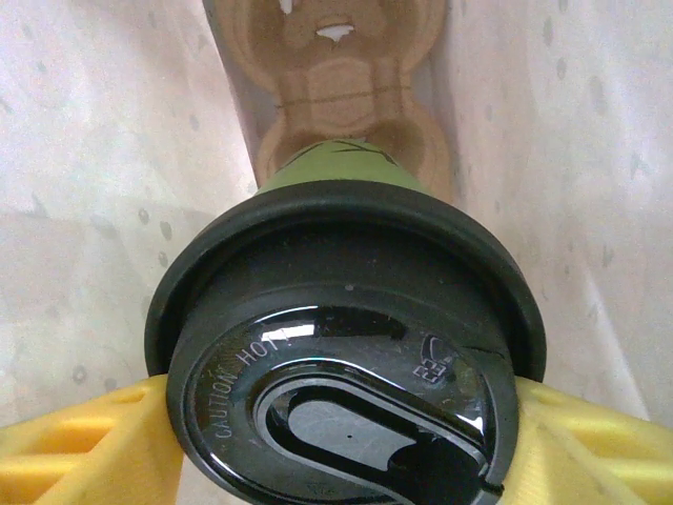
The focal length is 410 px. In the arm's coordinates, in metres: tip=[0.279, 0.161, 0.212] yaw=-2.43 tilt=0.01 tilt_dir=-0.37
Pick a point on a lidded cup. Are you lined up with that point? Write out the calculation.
Lidded cup: at (347, 347)
Spot straight below the gripper: (340, 400)
Gap right in the image ≈ 0.001 m
Gap up in the image ≈ 0.028 m
Image right, in the arm's axes = (cos(yaw), sin(yaw)) = (cos(-2.43), sin(-2.43)) = (-0.757, -0.653)
Image up, in the arm's axes = (-sin(yaw), cos(yaw)) = (0.653, -0.757)
Move = gap right × image right + gap up × image up = 0.001 × (-0.757, -0.653) + 0.028 × (0.653, -0.757) = (0.018, -0.022) m
Target = tip + move = (0.279, 0.161) + (0.018, -0.022) = (0.297, 0.139) m
Distance to move = √(0.018² + (-0.022)²) = 0.028 m
Lined up (within 0.02 m)? 0.028 ≥ 0.02, so no
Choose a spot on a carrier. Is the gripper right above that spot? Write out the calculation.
Carrier: at (342, 63)
Spot straight below the gripper: (340, 400)
Gap right in the image ≈ 0.000 m
Gap up in the image ≈ 0.066 m
Image right, in the arm's axes = (cos(yaw), sin(yaw)) = (cos(-2.43), sin(-2.43)) = (-0.757, -0.653)
Image up, in the arm's axes = (-sin(yaw), cos(yaw)) = (0.653, -0.757)
Move = gap right × image right + gap up × image up = 0.000 × (-0.757, -0.653) + 0.066 × (0.653, -0.757) = (0.043, -0.050) m
Target = tip + move = (0.279, 0.161) + (0.043, -0.050) = (0.322, 0.111) m
Distance to move = √(0.043² + (-0.050)²) = 0.066 m
Lined up (within 0.02 m)? 0.066 ≥ 0.02, so no
